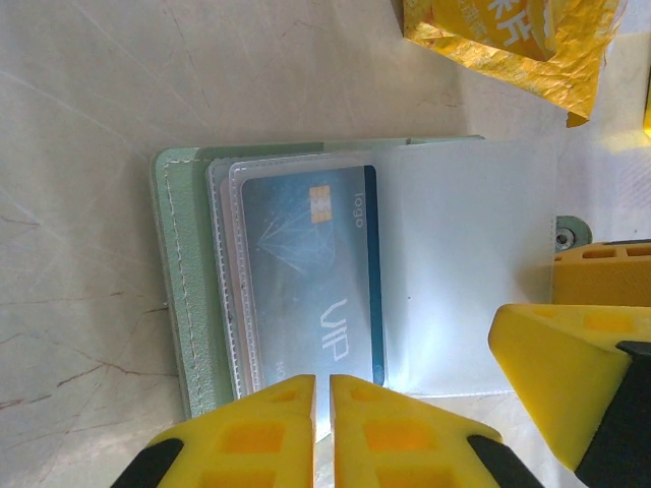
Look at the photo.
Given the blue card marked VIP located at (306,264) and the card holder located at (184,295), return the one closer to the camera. The card holder.
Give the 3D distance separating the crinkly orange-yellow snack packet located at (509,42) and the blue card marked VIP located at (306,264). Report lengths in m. 0.091 m.
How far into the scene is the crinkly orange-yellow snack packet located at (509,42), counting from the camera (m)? 0.119 m.
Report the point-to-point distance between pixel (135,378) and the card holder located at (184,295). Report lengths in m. 0.025 m.
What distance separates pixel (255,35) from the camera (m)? 0.115 m.
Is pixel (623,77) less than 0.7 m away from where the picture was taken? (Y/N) Y.
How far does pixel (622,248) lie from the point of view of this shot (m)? 0.138 m.
